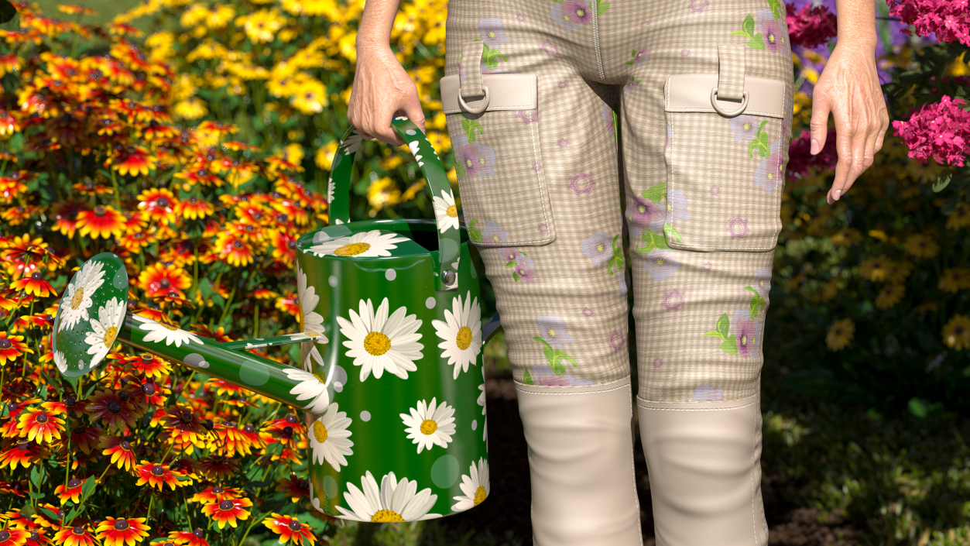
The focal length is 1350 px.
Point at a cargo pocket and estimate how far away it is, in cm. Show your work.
Location: (724, 160)
Opposite edges: (718, 249), (729, 47)
Size in the image = sqrt((729 - 718)^2 + (249 - 47)^2) = 202 px
Actual size ≈ 18.8 cm
Depth = focal length * actual size / size in the image = 1350 * 18.8 / 202 = 125.6 cm
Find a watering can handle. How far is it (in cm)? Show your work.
Location: (433, 183)
Opposite edges: (344, 137), (459, 245)
Size in the image = sqrt((459 - 344)^2 + (245 - 137)^2) = 158 px
Actual size ≈ 16.8 cm
Depth = focal length * actual size / size in the image = 1350 * 16.8 / 158 = 143.5 cm
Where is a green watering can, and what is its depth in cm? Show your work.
Location: (351, 351)
Opposite edges: (76, 277), (483, 390)
Size in the image = sqrt((483 - 76)^2 + (390 - 277)^2) = 422 px
Actual size ≈ 45.8 cm
Depth = focal length * actual size / size in the image = 1350 * 45.8 / 422 = 146.5 cm
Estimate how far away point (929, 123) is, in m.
1.508
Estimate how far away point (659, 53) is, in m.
1.262
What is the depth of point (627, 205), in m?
1.321
